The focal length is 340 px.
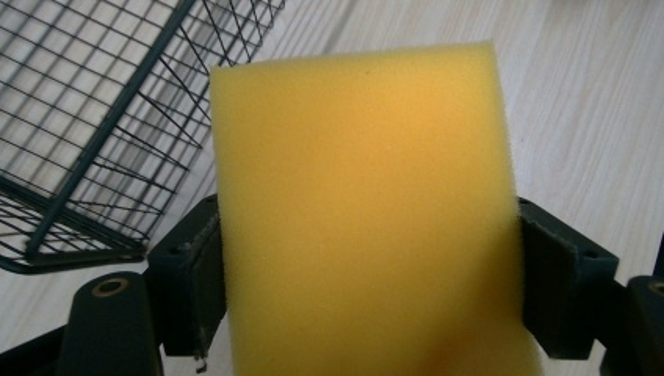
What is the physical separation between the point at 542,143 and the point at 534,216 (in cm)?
14.1

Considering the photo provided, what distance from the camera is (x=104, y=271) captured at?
16.8 cm

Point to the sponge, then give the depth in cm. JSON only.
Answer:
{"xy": [360, 212], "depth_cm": 7.6}

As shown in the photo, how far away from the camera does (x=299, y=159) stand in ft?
0.25

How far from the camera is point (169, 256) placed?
6.4 cm

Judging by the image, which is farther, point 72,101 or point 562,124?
point 562,124

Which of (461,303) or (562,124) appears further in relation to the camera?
(562,124)

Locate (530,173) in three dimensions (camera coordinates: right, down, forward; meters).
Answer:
(0.112, -0.009, 0.192)

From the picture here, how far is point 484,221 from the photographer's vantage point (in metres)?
0.08

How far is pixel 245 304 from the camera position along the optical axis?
7.7cm

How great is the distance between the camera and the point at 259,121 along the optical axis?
0.08 m

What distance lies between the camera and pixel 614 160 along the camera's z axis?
0.20 meters

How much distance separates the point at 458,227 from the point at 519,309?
2.5cm

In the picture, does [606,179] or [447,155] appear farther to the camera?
[606,179]

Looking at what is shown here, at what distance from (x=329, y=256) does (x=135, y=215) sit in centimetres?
13.9

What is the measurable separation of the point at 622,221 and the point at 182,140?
24.8cm

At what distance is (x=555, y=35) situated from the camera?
0.675 ft

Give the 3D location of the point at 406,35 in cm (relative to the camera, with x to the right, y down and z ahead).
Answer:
(4.3, -9.0, 19.9)
